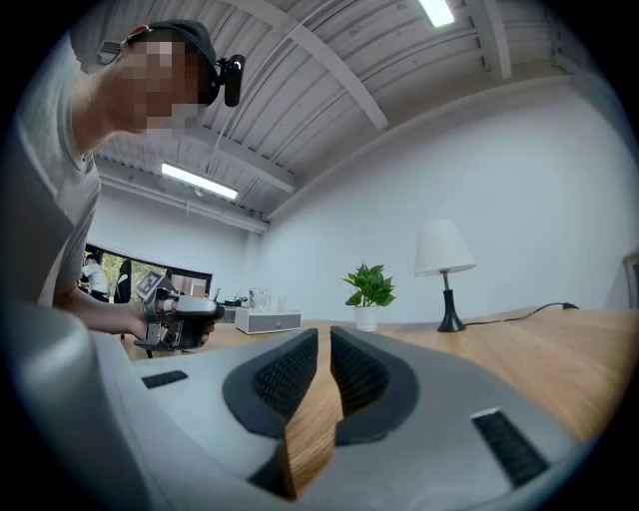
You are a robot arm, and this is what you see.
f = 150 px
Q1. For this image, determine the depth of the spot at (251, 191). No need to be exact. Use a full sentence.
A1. The spot at (251, 191) lies at roughly 2.9 meters from the camera.

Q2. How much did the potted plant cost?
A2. The photo doesn't show a price, so I can't tell what the plant cost.

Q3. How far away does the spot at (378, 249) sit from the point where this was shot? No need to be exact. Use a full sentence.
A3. Judging by eye, the spot at (378, 249) is 1.3 meters from the camera.

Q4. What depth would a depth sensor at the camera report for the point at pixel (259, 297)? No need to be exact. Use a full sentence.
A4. Measured from the camera, the point at pixel (259, 297) is 0.5 meters away.

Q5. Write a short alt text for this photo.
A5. A fisheye view from a gripper shows a person in a cap leaning over a wooden table in a white-walled room.

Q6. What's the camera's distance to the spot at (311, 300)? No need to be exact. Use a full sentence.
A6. The distance between the camera and the spot at (311, 300) comes out to 1.9 meters.

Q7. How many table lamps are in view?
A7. Just one

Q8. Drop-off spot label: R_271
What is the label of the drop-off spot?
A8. The drop-off spot is labelled R_271.

